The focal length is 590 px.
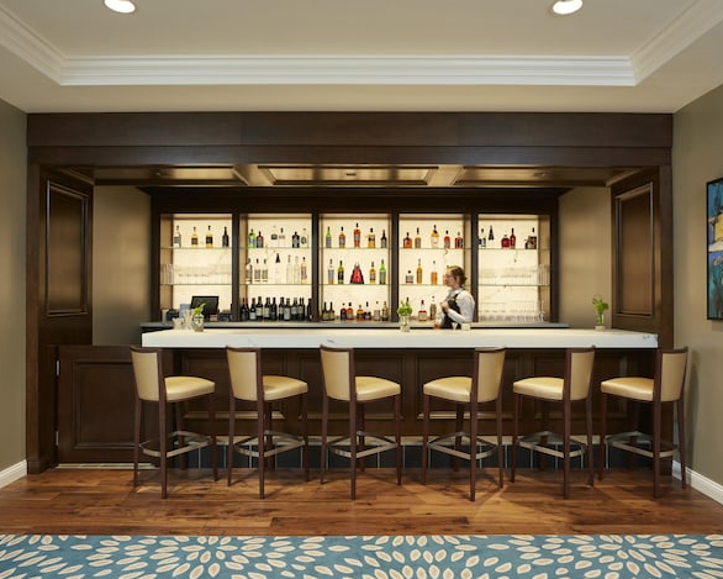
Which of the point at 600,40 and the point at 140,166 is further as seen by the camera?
the point at 140,166

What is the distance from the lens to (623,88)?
405cm

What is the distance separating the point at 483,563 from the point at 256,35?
3.29 m

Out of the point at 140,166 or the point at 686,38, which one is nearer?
the point at 686,38

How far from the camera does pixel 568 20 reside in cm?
345

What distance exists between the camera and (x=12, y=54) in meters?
3.52

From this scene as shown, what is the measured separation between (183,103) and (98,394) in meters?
2.38

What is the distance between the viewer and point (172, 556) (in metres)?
3.08

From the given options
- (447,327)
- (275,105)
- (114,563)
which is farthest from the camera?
(447,327)

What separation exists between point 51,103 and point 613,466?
5.14m

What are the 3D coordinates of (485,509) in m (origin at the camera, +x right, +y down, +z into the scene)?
(0.80, 1.41, 3.78)

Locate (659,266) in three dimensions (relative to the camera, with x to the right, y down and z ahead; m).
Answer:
(2.30, -0.18, 4.56)

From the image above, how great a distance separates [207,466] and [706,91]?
4.60 m

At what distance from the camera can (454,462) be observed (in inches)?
179

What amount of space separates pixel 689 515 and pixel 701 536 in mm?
348

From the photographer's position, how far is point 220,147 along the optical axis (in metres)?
4.51

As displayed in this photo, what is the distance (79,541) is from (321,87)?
3.17m

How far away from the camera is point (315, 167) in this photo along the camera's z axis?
4.60m

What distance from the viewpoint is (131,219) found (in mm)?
6379

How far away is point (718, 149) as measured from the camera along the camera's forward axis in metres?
4.02

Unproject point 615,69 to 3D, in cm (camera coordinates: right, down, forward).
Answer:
(170, -148, 398)

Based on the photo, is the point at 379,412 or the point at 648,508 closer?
the point at 648,508

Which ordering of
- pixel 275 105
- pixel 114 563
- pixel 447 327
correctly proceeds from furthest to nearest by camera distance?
pixel 447 327 > pixel 275 105 > pixel 114 563
